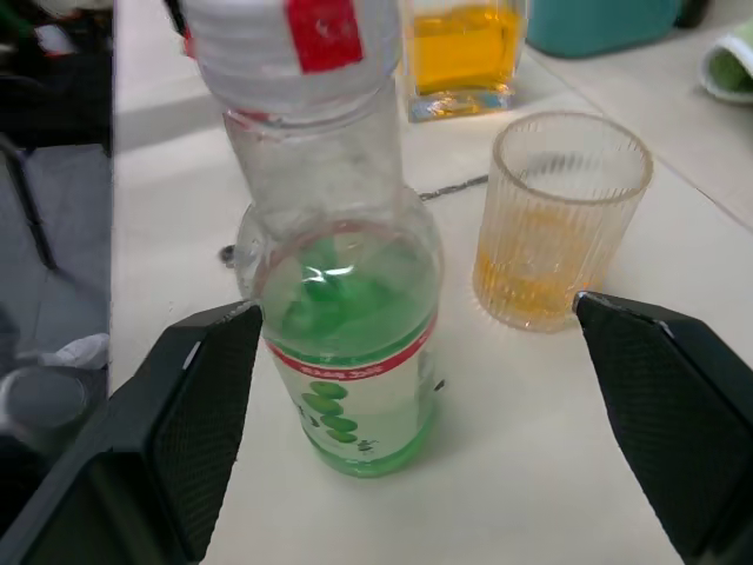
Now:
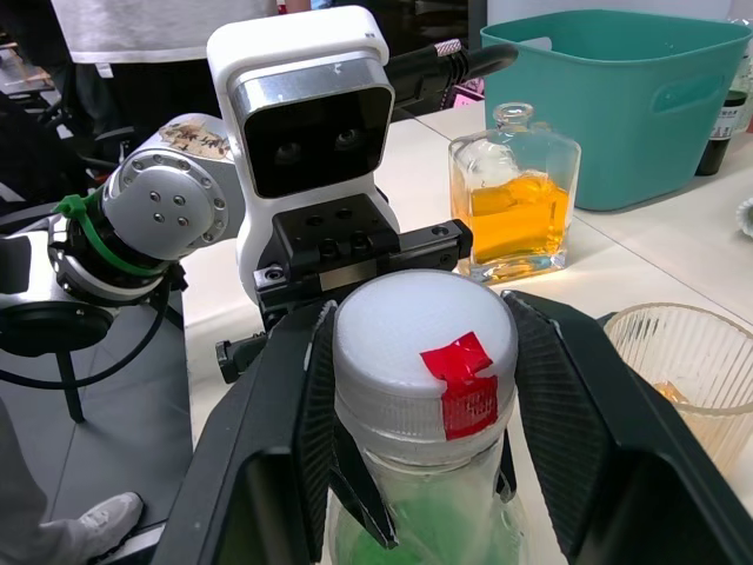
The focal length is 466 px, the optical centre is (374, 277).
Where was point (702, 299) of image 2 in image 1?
hidden
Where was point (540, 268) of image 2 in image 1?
[487, 107]
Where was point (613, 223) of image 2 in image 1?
[574, 69]
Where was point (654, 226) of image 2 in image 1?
[615, 76]
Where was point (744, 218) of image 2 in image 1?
[703, 70]
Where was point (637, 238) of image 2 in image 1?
[593, 86]
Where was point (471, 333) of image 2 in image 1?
moved
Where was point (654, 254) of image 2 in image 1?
[606, 103]
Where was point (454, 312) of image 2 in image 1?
out of view
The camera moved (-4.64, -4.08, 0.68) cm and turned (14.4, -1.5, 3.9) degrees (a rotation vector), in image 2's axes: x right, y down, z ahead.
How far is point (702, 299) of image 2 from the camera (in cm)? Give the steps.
Match in image 1: hidden, so can't triangulate
Estimated depth: about 35.5 cm
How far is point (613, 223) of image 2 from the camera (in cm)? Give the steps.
Match in image 1: (574, 69)
Lens distortion: small
Corrected for the turn = (574, 69) rotated by (-14.4, 1.5, -3.9) degrees = (563, 184)
Shift in x = 563 - 613 = -50 px
Pixels from centre = 563 - 374 = 189 px
Depth = (focal length * move right - pixels from centre * move ahead) / shift = (466 * (-4.64) - 189 * 0.68) / (-50) = (-2162.24 - 128.52) / (-50) = -2290.76 / (-50) = 45.8 cm
